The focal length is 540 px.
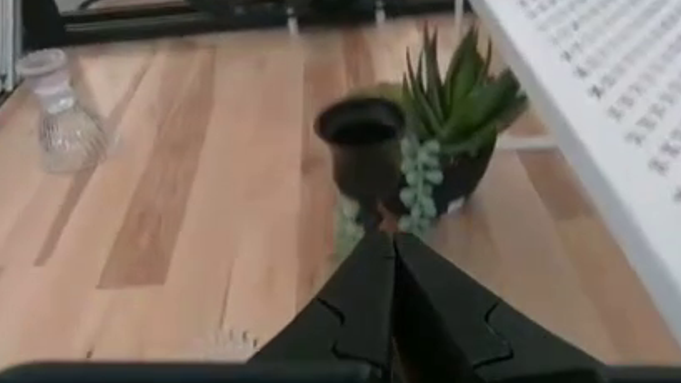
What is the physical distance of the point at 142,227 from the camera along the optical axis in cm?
39.6

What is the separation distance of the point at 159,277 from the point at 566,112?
270 mm

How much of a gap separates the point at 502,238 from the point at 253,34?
16.21 inches

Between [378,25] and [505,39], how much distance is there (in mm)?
391

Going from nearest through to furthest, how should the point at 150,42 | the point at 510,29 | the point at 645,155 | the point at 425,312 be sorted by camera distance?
the point at 425,312 < the point at 645,155 < the point at 510,29 < the point at 150,42

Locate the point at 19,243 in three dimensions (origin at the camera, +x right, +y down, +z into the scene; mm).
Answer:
(-231, 37, 391)

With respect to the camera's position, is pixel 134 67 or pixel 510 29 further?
pixel 134 67

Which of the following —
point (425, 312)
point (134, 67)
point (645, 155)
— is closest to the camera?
point (425, 312)

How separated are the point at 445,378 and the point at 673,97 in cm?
18.5

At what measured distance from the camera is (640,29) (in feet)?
0.822

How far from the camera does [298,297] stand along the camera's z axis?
338 mm

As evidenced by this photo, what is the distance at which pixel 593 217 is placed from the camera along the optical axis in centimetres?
37.1

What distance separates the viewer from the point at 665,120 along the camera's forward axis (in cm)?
19.2

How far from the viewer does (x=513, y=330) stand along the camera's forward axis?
0.067m

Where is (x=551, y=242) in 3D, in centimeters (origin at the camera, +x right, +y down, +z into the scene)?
(13.8, 3.3, 35.7)

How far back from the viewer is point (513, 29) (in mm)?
262

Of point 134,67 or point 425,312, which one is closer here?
point 425,312

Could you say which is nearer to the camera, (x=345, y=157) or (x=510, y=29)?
(x=345, y=157)

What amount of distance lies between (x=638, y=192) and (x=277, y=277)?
0.234 m

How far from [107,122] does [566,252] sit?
414mm

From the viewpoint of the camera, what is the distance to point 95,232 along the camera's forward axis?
0.394 m

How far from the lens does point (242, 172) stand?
436 millimetres

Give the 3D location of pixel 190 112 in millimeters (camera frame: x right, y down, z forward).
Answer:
(-143, -76, 513)
